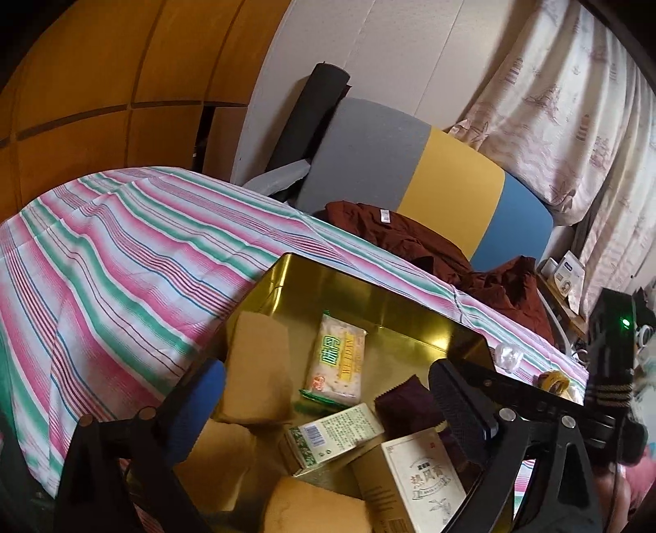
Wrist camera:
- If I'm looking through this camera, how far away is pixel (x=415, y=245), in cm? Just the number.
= 79.2
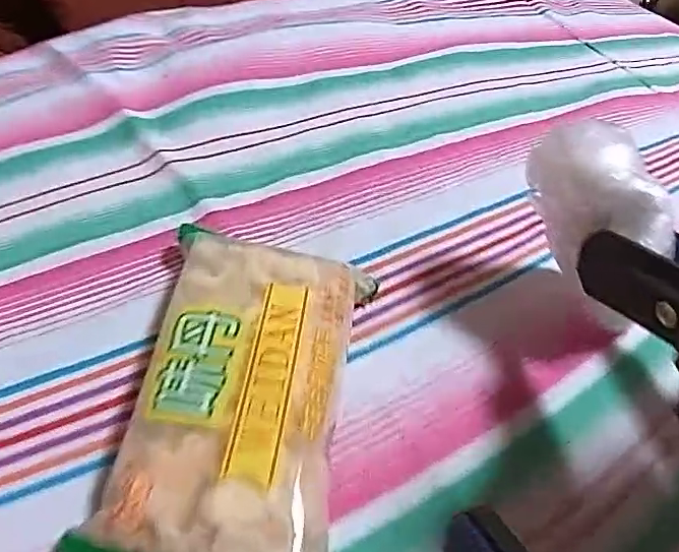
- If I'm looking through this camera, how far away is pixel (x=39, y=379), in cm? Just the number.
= 14.8
